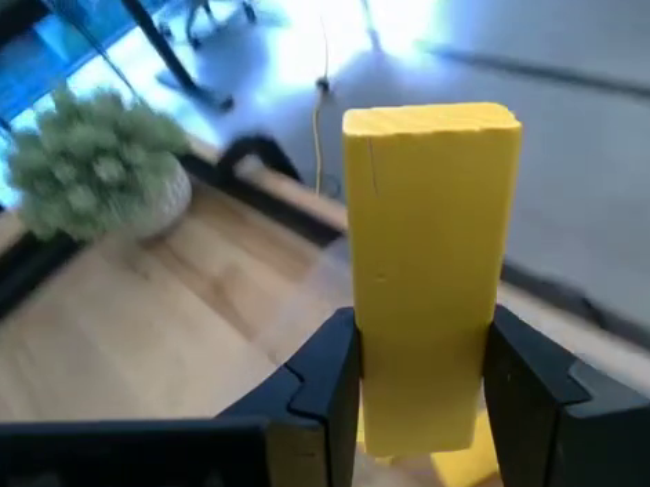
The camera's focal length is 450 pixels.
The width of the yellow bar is 29 millimetres.
